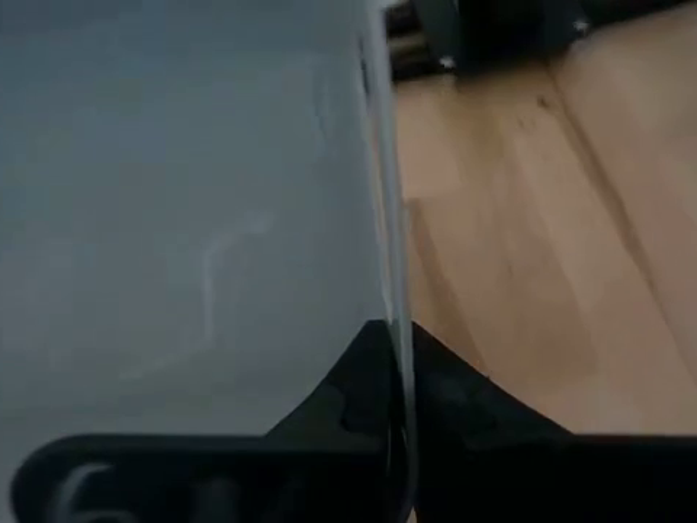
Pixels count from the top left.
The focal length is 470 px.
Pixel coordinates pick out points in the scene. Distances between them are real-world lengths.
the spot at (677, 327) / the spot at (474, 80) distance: 24 cm
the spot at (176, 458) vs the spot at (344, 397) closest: the spot at (176, 458)
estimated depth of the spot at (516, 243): 33 cm
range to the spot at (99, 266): 23 cm
